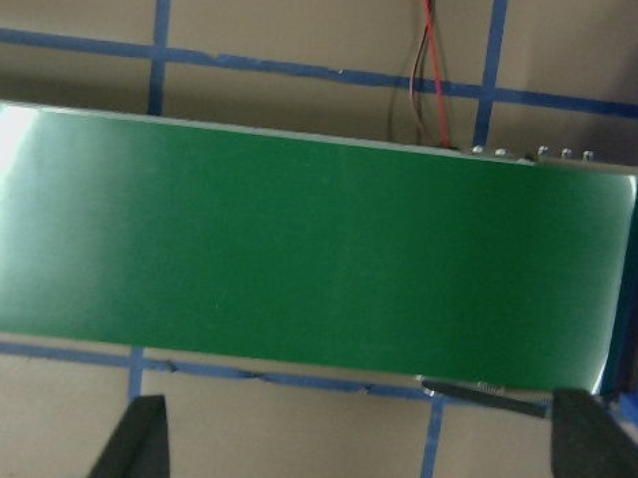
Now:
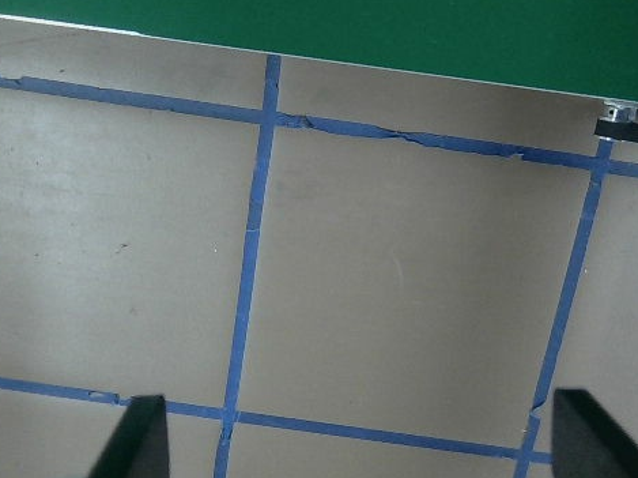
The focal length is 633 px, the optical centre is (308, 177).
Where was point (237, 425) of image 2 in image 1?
out of view
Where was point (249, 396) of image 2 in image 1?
out of view
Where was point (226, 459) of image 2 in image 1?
out of view
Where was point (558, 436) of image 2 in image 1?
on the gripper
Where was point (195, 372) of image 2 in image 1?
out of view
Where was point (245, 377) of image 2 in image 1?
out of view
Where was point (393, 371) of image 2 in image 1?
out of view
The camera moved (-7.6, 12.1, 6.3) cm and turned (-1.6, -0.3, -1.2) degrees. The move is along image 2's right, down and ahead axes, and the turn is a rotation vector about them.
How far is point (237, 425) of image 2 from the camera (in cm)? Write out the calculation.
Same point in image 1: out of view, so can't triangulate
Depth: about 50.5 cm
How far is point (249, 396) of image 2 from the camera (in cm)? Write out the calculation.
Same point in image 1: out of view, so can't triangulate
Depth: about 49.8 cm
